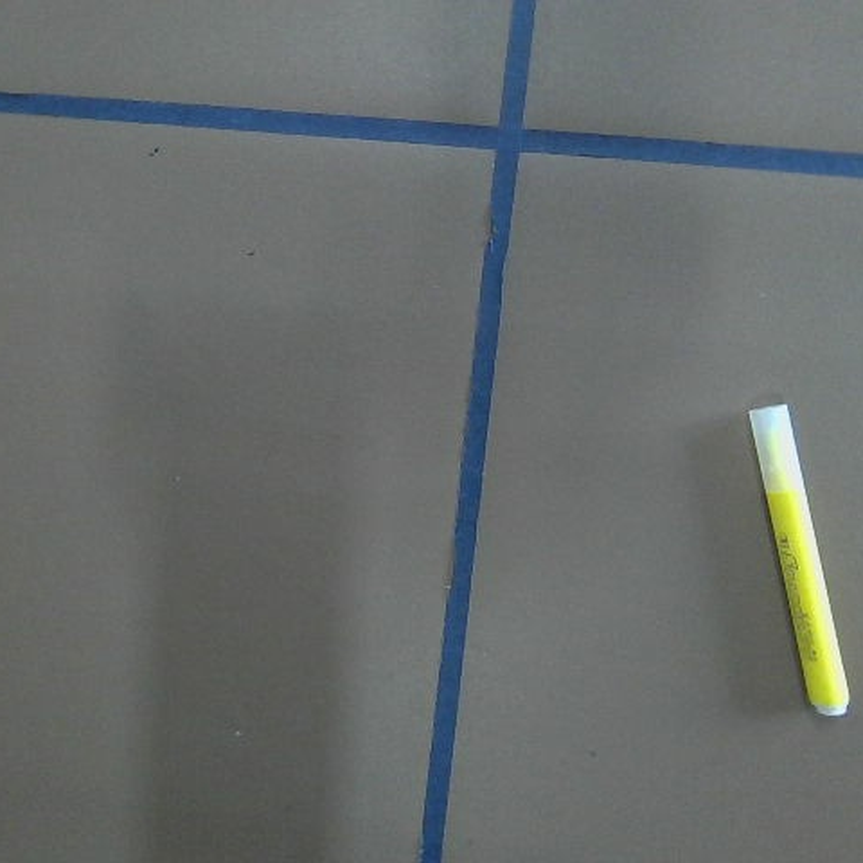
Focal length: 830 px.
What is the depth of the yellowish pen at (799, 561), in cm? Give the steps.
True size ≈ 13.5 cm
Endpoints: (767, 406), (832, 714)
Size in the image = √((832 - 767)² + (714 - 406)²) = 315 px
Depth = focal length · true size / size in the image = 830 · 13.5 / 315 = 35.6 cm
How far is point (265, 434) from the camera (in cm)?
37.8
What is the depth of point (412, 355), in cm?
37.2
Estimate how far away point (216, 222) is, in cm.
37.8
